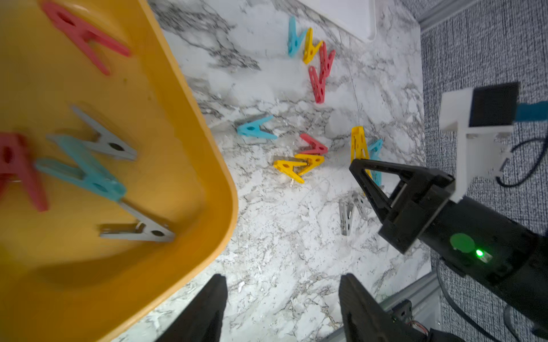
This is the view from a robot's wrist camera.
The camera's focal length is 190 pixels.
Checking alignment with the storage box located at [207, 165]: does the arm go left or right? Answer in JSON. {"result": "left"}
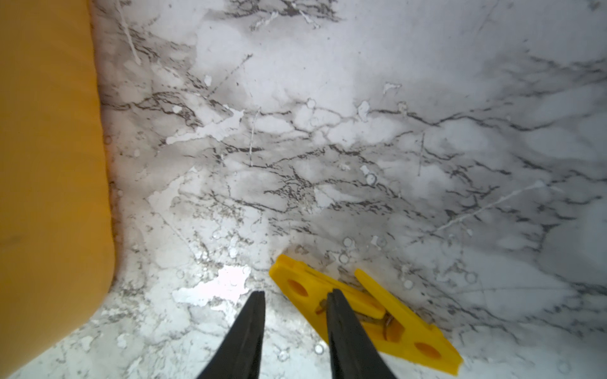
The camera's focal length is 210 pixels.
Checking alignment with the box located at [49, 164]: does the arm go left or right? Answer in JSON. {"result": "left"}
